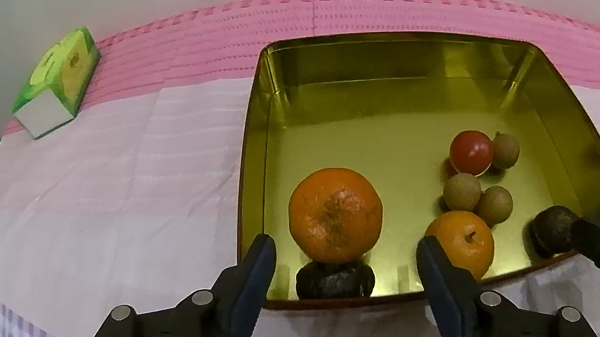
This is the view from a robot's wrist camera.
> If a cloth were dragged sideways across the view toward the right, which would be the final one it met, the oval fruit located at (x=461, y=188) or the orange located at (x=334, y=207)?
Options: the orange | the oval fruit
the oval fruit
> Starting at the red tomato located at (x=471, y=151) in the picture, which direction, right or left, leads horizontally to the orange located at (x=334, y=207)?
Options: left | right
left
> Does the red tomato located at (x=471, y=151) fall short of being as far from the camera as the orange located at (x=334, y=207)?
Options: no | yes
no
